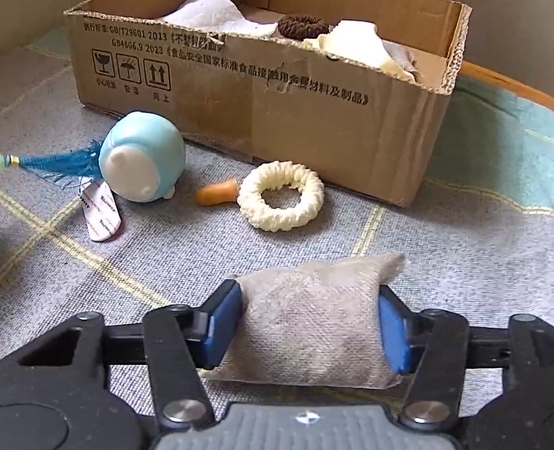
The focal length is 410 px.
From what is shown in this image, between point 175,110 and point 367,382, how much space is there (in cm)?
19.2

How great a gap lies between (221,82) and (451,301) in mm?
165

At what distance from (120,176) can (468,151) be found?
231 millimetres

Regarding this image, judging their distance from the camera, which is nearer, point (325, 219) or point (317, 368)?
point (317, 368)

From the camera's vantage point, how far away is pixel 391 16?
36.4 cm

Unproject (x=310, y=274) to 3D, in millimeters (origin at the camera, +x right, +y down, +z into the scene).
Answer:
(11, 16, 135)

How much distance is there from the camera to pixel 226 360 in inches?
4.99

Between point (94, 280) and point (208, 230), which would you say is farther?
point (208, 230)

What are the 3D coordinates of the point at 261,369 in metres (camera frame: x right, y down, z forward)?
(-0.005, 0.046, 0.125)

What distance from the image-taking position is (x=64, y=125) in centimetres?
26.5

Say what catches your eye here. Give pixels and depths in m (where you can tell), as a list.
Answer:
- grey cloth pouch (316,304): 0.126 m
- cream knitted ring (281,196)
- pale blue round toy (142,163): 0.191 m
- paper tag (103,213): 0.211 m
- box (266,94): 0.206 m

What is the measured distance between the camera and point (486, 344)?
0.084 m

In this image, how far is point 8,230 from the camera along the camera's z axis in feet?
0.648

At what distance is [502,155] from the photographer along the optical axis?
0.890 ft

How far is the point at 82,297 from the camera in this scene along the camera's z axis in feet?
0.575

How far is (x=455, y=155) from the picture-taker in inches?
10.48

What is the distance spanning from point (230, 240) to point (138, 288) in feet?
0.172

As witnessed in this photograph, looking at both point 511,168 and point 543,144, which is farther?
point 543,144
